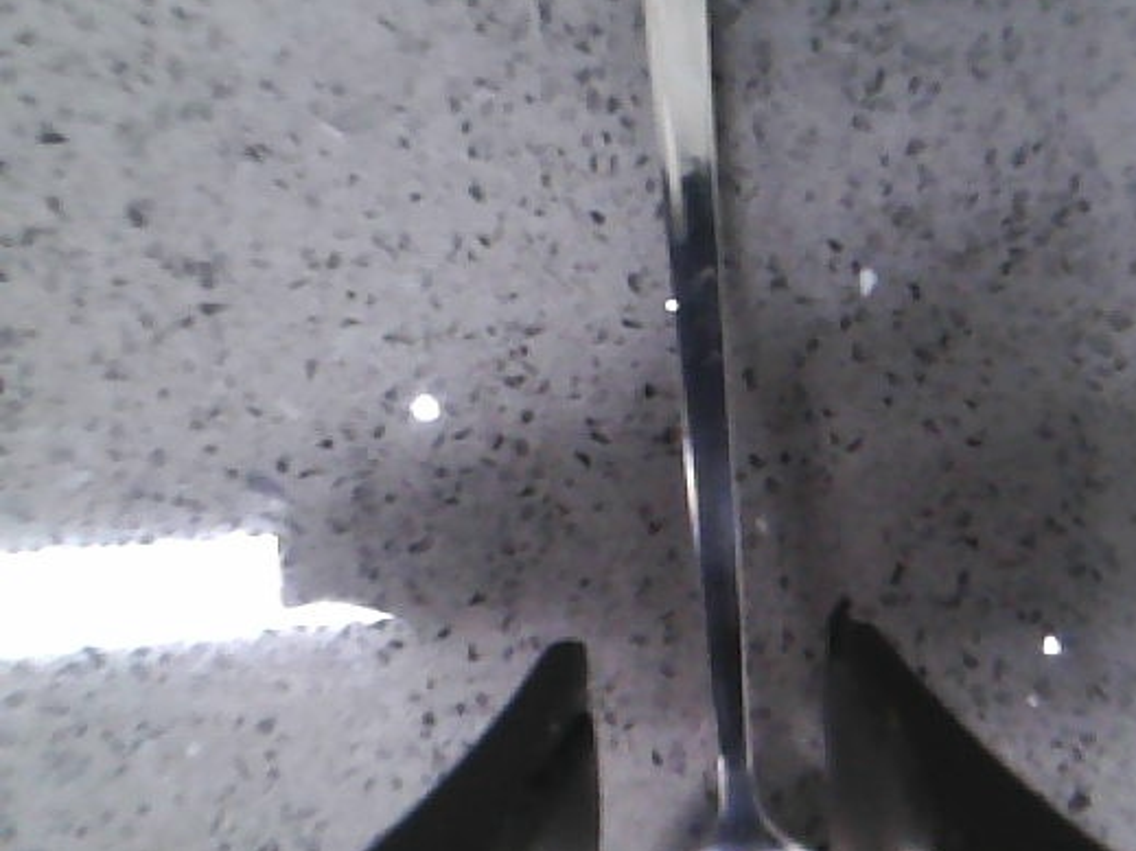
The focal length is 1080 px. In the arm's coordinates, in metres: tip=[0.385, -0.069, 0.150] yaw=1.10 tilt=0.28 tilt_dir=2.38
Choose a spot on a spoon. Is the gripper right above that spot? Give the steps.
Spoon: at (705, 469)
Spot straight below the gripper: (697, 619)
Error right in the picture: about 0.003 m
Error up in the picture: about 0.021 m
Picture right, in the arm's axes = (cos(yaw), sin(yaw)) = (cos(1.10), sin(1.10)) = (0.454, 0.891)
Picture up, in the arm's axes = (-sin(yaw), cos(yaw)) = (-0.891, 0.454)
Move = error right * picture right + error up * picture up = 0.003 * (0.454, 0.891) + 0.021 * (-0.891, 0.454) = (-0.017, 0.012) m
Goal = tip + move = (0.385, -0.069) + (-0.017, 0.012) = (0.368, -0.057) m
Length of the move = sqrt((-0.017)^2 + 0.012^2) = 0.021 m
Lined up (within 0.02 m)? 0.021 >= 0.02, so no
